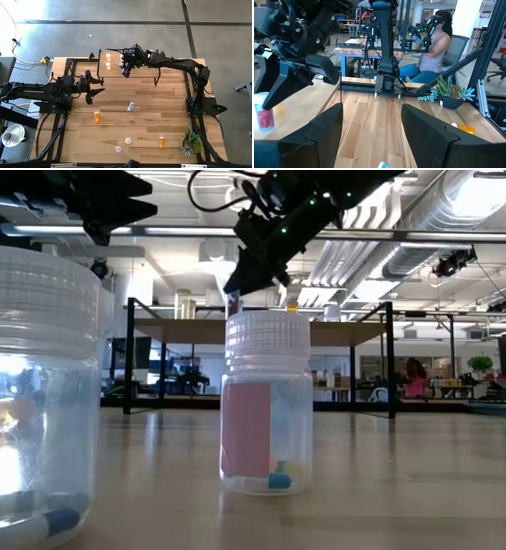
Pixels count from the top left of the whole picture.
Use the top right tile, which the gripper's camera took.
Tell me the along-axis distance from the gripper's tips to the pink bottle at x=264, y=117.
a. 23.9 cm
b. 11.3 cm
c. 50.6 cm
b
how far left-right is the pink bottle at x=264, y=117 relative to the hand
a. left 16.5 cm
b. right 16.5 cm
a
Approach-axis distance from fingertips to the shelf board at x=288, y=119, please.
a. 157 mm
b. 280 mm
a
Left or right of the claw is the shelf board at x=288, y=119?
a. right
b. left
b
